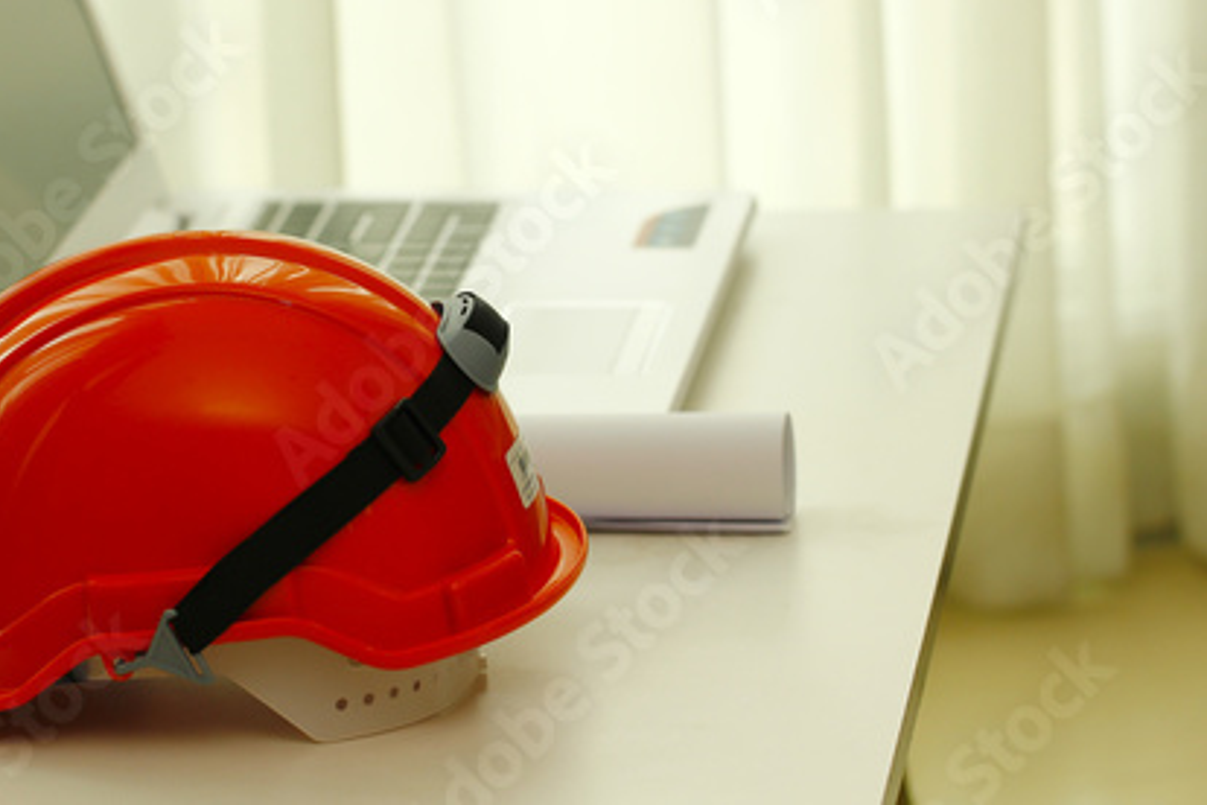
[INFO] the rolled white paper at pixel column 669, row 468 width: 5 cm
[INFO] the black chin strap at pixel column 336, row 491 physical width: 2 cm
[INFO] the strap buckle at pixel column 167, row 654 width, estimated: 2 cm
